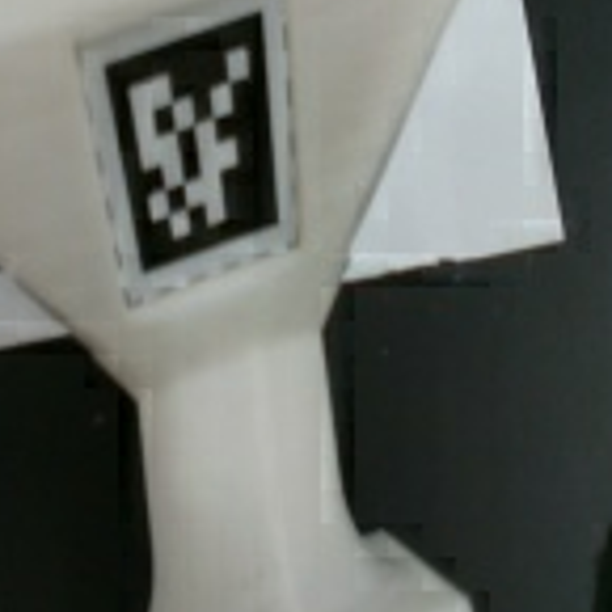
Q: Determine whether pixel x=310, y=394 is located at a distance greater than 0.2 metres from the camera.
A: no
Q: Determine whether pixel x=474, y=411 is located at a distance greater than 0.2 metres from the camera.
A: no
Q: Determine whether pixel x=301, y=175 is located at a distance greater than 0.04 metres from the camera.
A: yes
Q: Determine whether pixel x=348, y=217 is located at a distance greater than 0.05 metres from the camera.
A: yes
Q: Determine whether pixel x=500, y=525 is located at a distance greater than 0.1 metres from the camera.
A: yes
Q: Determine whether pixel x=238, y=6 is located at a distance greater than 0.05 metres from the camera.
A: yes
